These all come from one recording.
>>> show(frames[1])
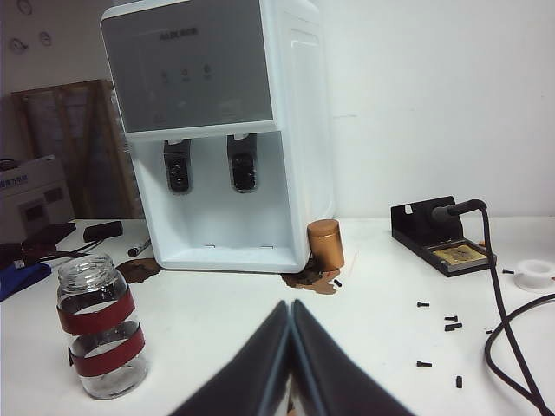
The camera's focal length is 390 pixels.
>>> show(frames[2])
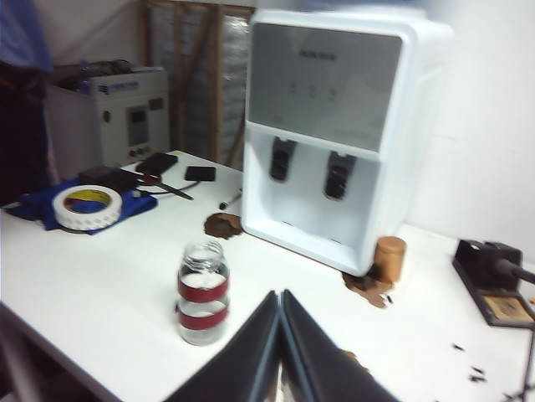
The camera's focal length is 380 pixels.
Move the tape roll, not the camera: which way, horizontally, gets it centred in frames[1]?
left
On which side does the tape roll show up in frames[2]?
left
